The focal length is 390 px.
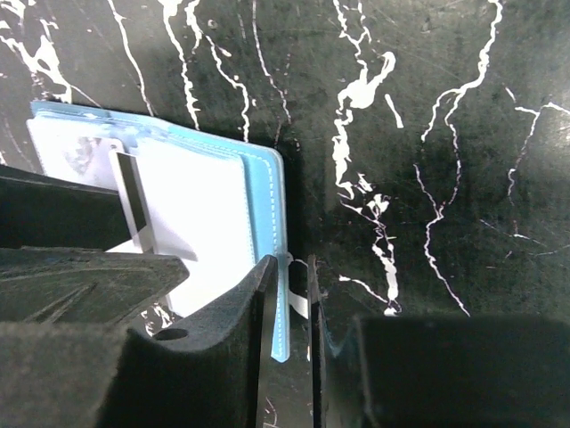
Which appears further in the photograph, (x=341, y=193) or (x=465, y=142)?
(x=341, y=193)

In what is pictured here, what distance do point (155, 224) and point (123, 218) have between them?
16 millimetres

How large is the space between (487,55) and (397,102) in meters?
0.028

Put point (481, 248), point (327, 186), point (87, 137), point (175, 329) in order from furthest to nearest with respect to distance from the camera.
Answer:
point (87, 137) > point (327, 186) > point (481, 248) > point (175, 329)

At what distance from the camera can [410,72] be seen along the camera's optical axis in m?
0.113

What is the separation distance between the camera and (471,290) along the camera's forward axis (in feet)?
0.440

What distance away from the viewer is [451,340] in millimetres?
32

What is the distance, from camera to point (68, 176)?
0.214m

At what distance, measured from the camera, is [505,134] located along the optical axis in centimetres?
10.7

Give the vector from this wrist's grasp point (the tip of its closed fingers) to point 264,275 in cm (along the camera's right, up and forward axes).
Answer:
(-0.8, 0.0, -2.6)

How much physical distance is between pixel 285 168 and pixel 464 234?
0.229ft

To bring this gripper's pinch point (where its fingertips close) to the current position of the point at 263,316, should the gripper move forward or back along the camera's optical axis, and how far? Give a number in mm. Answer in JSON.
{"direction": "back", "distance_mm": 34}

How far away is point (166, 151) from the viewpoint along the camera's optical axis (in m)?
0.162

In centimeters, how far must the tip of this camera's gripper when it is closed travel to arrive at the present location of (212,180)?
4.5

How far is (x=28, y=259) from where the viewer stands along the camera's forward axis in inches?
5.08

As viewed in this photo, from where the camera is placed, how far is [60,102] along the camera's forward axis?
8.12 inches

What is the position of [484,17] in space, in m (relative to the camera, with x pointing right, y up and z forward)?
(0.052, 0.051, 0.097)

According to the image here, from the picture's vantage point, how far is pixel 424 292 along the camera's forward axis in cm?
14.5

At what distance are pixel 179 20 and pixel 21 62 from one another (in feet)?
0.377

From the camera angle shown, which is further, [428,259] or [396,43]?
[428,259]

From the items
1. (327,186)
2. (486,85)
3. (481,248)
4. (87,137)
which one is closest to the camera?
(486,85)

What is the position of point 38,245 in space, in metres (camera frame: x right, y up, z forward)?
(-0.109, -0.014, 0.178)

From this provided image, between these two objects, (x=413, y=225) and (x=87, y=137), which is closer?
(x=413, y=225)

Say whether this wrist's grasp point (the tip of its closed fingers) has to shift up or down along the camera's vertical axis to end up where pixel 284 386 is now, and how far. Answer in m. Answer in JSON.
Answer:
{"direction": "down", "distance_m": 0.081}

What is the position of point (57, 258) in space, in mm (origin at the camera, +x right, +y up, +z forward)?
(-77, -15, 135)

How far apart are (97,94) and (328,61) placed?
122 mm

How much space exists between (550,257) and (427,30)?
7.9 cm
